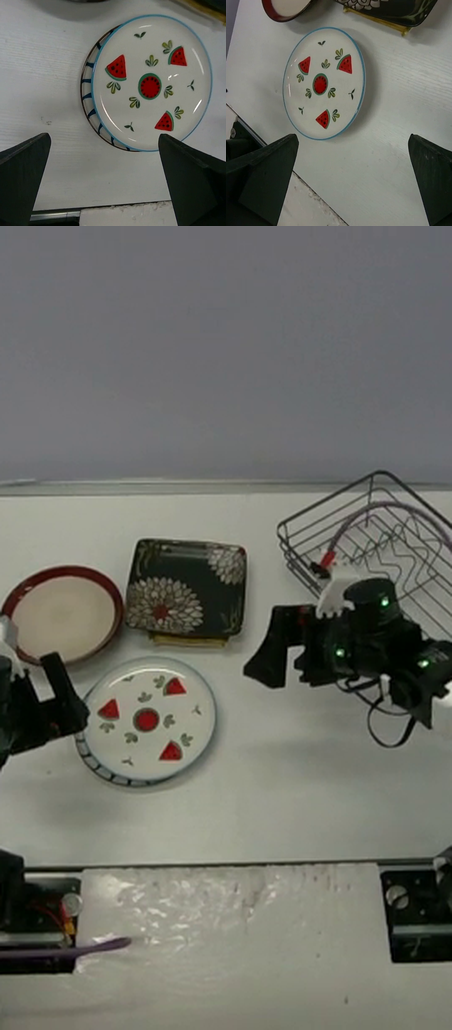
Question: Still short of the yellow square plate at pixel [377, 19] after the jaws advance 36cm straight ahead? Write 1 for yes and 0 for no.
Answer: 0

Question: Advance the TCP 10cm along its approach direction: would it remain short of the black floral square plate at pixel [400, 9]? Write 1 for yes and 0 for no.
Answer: 1

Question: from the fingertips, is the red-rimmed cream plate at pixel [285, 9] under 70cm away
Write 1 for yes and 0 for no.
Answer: 1

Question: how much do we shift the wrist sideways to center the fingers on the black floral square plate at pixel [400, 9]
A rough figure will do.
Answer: right by 6cm

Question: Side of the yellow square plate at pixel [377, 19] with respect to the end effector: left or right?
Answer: right

